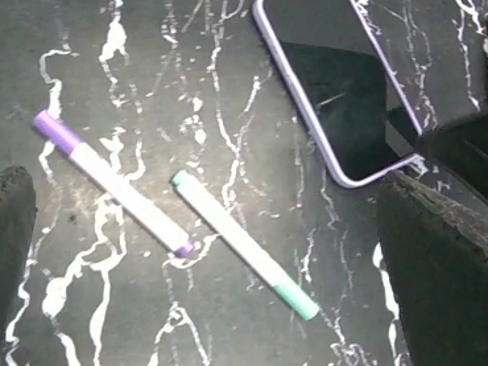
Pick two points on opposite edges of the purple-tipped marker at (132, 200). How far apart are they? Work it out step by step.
Physical size ≈ 12.2 cm
Opposite edges: (37, 114), (189, 251)
Size in the image = √((189 - 37)² + (251 - 114)²) = 205 px
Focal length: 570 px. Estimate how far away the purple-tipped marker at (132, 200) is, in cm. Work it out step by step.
Distance from the camera = focal length · physical size / size in the image = 570 · 12.2 / 205 = 33.9 cm
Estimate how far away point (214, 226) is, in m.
0.355
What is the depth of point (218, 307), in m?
0.348
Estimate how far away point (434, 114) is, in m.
0.429
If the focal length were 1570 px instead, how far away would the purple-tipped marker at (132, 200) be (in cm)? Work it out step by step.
Distance from the camera = focal length · physical size / size in the image = 1570 · 12.2 / 205 = 93.4 cm
